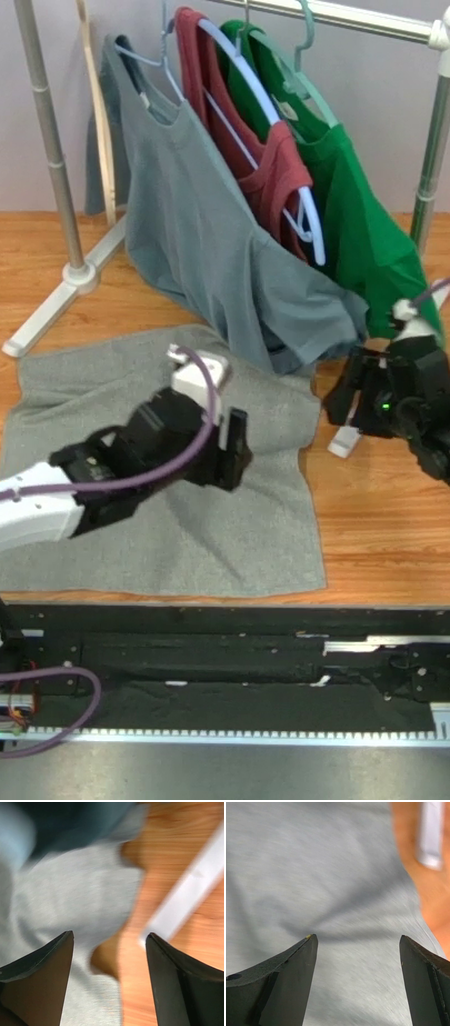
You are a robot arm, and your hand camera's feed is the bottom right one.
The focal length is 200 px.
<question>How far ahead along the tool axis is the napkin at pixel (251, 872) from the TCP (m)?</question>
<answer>about 0.112 m</answer>
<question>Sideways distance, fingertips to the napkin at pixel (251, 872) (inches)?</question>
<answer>left by 5.1 in</answer>
